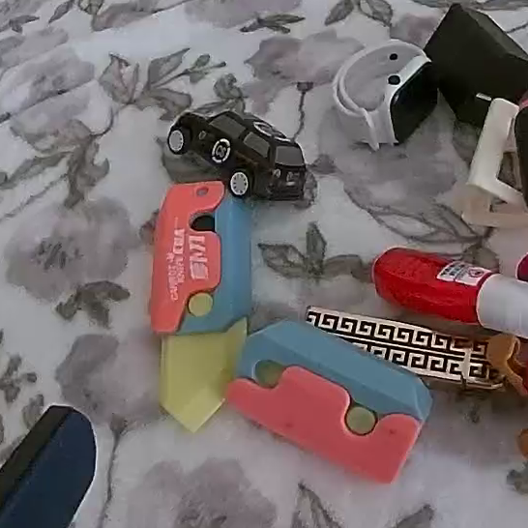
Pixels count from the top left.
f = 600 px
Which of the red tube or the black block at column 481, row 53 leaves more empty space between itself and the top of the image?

the red tube

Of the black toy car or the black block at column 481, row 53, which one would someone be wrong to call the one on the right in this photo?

the black toy car

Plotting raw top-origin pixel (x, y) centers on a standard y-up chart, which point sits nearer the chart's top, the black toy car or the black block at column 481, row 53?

the black toy car

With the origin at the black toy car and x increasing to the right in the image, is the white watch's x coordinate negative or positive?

positive

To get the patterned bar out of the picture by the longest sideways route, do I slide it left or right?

left

